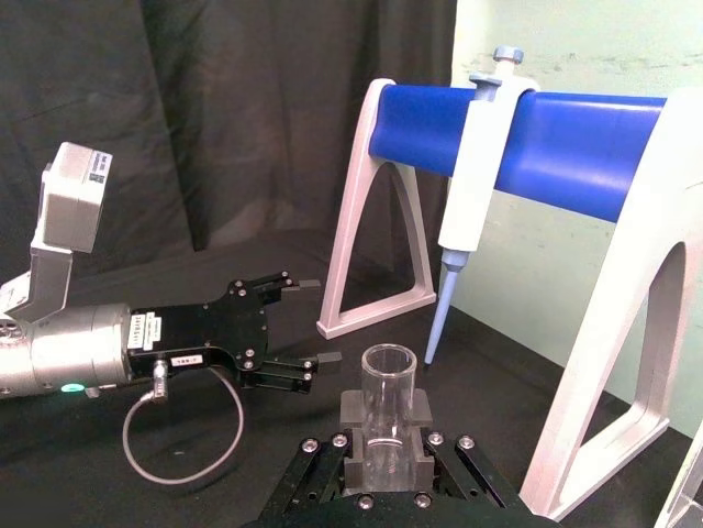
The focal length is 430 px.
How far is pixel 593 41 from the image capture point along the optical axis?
614mm

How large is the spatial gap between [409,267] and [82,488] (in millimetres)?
679

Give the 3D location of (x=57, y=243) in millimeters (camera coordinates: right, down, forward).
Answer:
(-149, -11, 217)

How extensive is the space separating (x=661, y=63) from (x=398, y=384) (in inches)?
25.30

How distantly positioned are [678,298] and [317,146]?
0.621 meters

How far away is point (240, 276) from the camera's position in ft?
2.140

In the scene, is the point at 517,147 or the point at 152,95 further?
the point at 152,95

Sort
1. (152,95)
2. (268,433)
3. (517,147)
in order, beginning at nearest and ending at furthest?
1. (517,147)
2. (268,433)
3. (152,95)

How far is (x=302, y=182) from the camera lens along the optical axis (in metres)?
0.807

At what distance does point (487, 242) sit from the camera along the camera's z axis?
34.36 inches

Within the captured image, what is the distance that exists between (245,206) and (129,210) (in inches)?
7.50

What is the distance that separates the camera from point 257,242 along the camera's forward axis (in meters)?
0.767

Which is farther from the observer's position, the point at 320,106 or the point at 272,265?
the point at 320,106

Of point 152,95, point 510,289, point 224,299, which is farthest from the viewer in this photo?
point 510,289

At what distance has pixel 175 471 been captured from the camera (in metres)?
0.339

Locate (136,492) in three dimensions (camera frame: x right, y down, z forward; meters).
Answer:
(-0.162, 0.172, 0.324)

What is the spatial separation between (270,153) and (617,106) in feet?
1.965

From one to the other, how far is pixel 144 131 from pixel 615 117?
602 millimetres

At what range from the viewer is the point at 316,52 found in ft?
2.351

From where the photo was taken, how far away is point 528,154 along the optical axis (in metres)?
0.290

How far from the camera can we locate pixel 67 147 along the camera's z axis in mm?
215

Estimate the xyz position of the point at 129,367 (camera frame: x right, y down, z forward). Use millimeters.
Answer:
(-153, 71, 296)

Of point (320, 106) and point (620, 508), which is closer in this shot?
point (620, 508)
